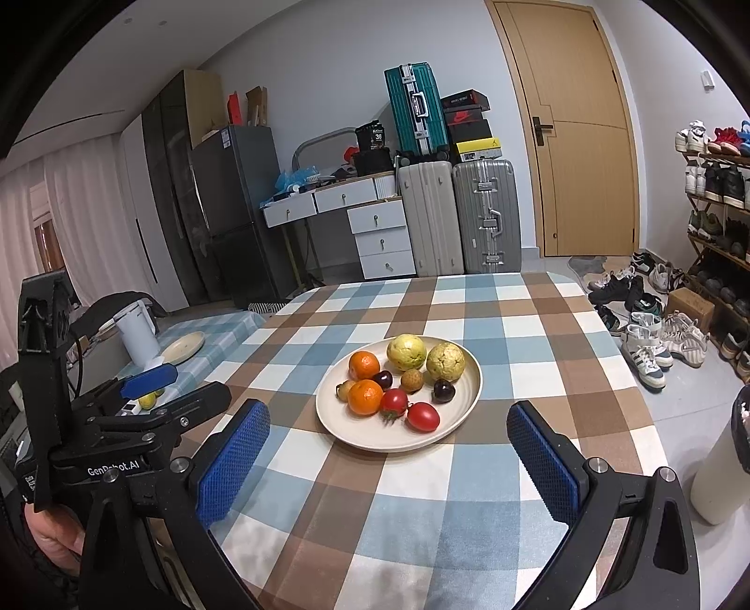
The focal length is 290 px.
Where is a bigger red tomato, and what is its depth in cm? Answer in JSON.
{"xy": [423, 415], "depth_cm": 28.0}
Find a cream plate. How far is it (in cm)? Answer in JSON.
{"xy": [371, 433], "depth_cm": 30.0}
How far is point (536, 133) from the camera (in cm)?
152.5
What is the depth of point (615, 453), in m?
0.195
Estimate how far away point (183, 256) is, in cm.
224.1
